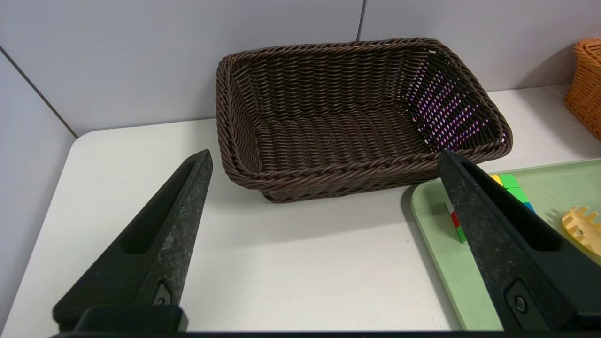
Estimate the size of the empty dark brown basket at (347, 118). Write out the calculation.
True span ≈ 30.0 cm
Edge pixels: (217, 132), (491, 100)
Span in the image = √((491 - 217)² + (132 - 100)²) = 276 px
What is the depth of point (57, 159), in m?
0.399
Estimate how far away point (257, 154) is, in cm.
38.9
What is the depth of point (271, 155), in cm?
39.9
